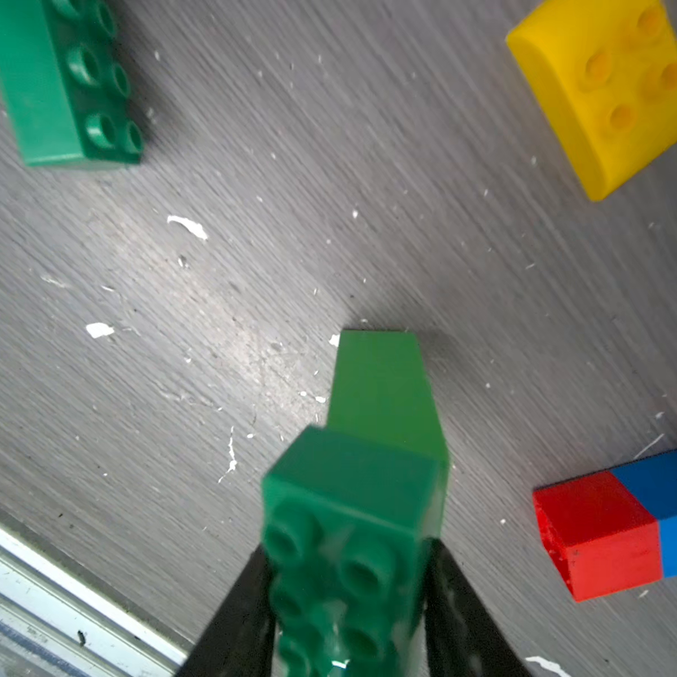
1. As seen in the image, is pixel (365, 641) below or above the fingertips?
below
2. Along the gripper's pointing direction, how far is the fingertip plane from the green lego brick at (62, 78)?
about 2.4in
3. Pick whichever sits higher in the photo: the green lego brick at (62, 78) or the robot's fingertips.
the green lego brick at (62, 78)
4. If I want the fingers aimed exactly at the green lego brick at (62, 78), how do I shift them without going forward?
left by 3.3in and up by 4.0in
